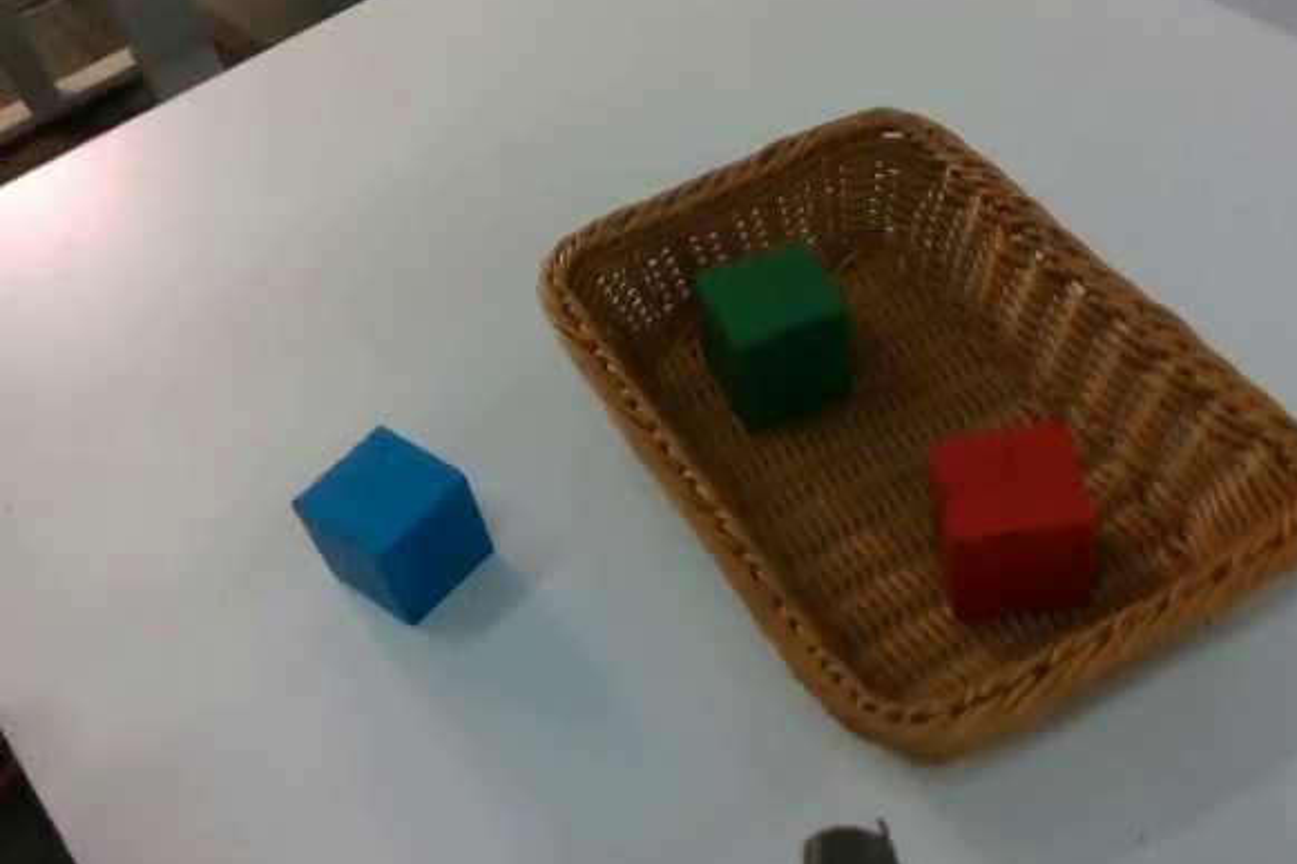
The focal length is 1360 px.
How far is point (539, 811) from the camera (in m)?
0.488
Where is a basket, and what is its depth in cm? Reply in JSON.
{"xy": [994, 322], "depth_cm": 58.0}
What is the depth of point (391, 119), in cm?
76.6
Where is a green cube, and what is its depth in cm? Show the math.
Position in the image: (771, 311)
Edge pixels: (750, 256), (801, 414)
Size in the image = √((801 - 750)² + (414 - 256)²) = 166 px
True size ≈ 6.8 cm
Distance = focal length · true size / size in the image = 1360 · 6.8 / 166 = 55.7 cm
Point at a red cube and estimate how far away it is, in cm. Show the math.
Position in the image: (1010, 490)
Edge pixels: (1005, 431), (1027, 610)
Size in the image = √((1027 - 1005)² + (610 - 431)²) = 180 px
True size ≈ 6.6 cm
Distance = focal length · true size / size in the image = 1360 · 6.6 / 180 = 49.9 cm
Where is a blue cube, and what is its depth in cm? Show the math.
Position in the image: (394, 523)
Edge pixels: (341, 460), (455, 586)
Size in the image = √((455 - 341)² + (586 - 460)²) = 170 px
True size ≈ 6.6 cm
Distance = focal length · true size / size in the image = 1360 · 6.6 / 170 = 52.8 cm
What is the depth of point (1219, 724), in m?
0.479
